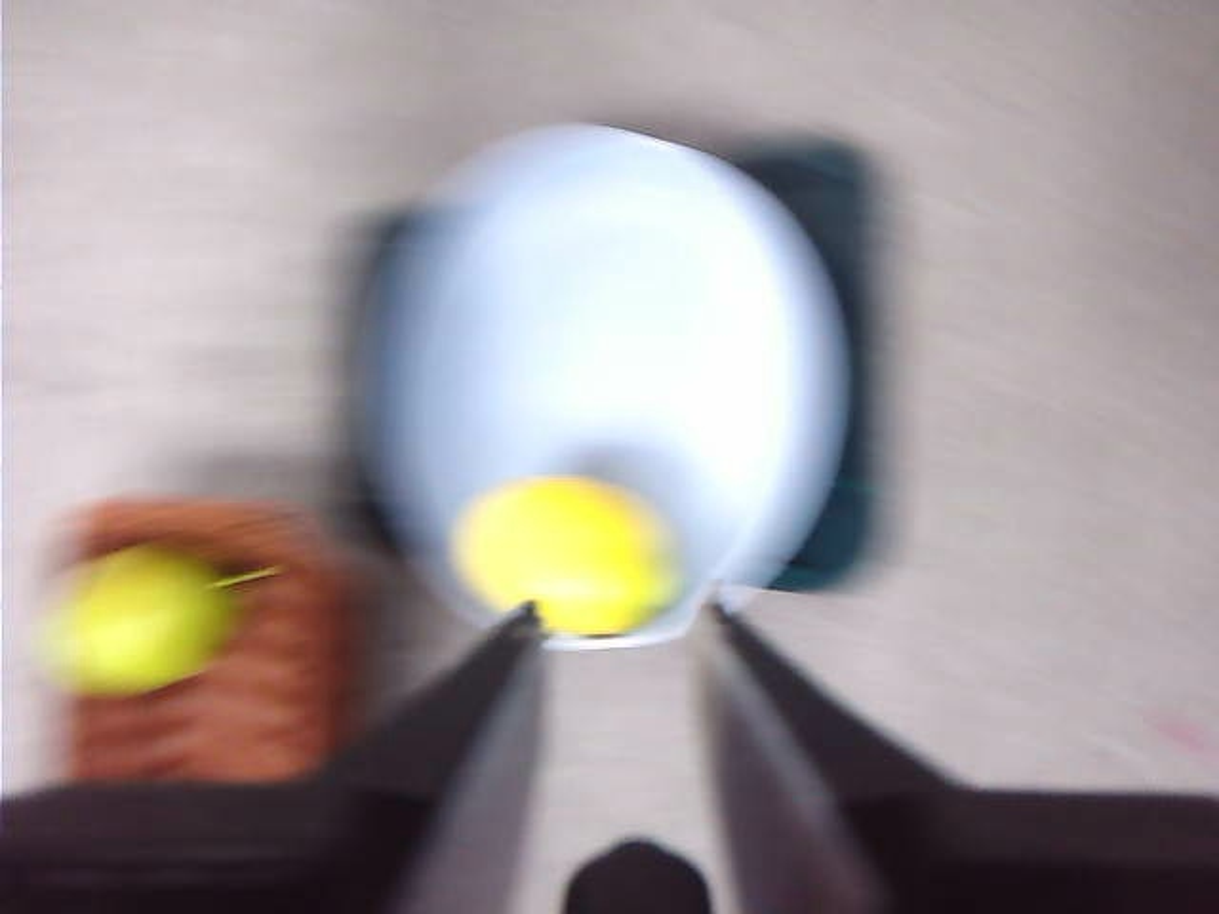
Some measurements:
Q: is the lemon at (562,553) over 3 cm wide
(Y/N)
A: Y
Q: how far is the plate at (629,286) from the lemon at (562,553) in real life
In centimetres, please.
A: 11.6 cm
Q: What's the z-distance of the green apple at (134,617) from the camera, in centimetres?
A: 40.9 cm
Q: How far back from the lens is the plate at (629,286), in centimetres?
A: 34.7 cm
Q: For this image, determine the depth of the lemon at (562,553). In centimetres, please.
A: 29.8 cm
